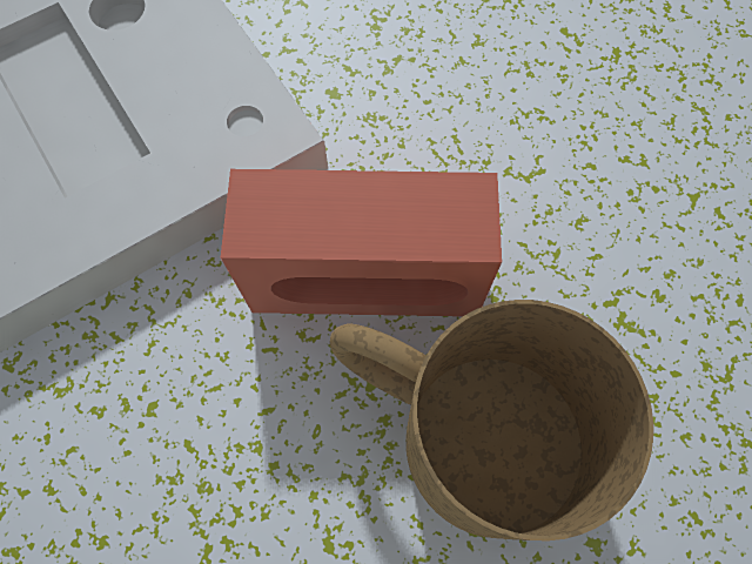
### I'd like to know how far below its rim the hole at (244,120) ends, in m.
0.004

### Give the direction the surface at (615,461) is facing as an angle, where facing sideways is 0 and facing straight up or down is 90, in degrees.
0

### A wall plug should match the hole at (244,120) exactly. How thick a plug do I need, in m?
0.017

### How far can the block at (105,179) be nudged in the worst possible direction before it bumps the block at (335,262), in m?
0.014

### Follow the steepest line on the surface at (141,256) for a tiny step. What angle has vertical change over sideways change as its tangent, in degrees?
90

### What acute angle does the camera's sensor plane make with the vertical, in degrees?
69

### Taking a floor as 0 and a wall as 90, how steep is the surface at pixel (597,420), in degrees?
89

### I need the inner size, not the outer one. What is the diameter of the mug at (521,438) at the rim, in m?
0.072

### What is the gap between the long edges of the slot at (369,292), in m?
0.031

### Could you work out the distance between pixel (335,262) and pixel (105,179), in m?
0.125

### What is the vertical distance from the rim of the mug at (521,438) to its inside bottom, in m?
0.072

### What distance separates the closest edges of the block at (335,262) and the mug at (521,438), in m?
0.019

